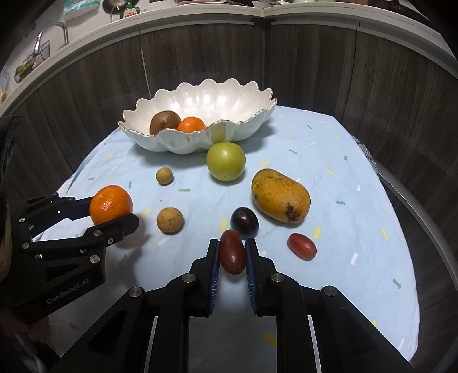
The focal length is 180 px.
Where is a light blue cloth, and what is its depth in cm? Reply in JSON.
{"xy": [329, 149], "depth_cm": 26.2}
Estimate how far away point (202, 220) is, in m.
0.18
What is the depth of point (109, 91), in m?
0.38
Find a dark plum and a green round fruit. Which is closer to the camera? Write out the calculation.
Dark plum: pixel (245, 222), depth ≈ 15.5 cm
Green round fruit: pixel (225, 161), depth ≈ 19.3 cm
Comparison: 15.5 < 19.3
Closer: dark plum
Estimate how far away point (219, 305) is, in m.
0.12
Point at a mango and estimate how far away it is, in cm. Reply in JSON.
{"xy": [280, 195], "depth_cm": 15.7}
